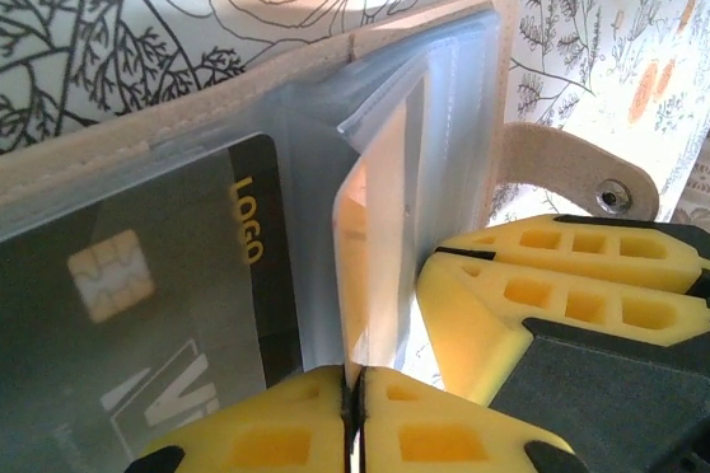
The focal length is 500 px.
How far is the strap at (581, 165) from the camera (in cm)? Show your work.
Physical size ~ 1.8 cm
Endpoints: (570, 202), (589, 142)
Apparent size = sqrt((589 - 570)**2 + (202 - 142)**2) = 63 px
Distance from the camera = focal length * physical size / apparent size = 500 * 1.8 / 63 = 14.3 cm
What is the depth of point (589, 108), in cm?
21.1
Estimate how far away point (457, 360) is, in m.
0.116
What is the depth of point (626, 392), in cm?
9.3
